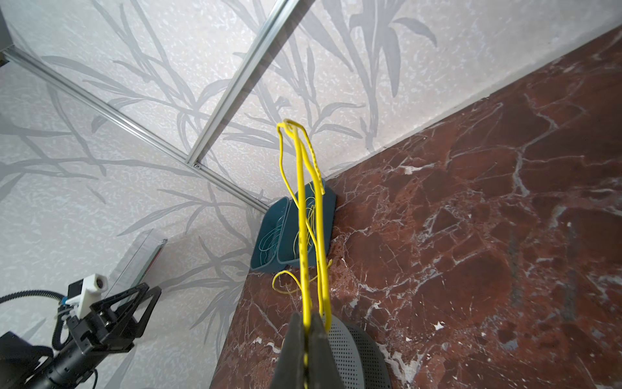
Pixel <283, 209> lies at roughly 33 inches from the camera.
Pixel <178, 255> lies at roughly 32 inches from the camera.
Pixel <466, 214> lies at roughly 14 inches from the camera.
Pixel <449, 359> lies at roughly 11 inches from the camera.
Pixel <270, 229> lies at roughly 33 inches from the camera.
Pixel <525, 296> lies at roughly 10 inches from the camera.
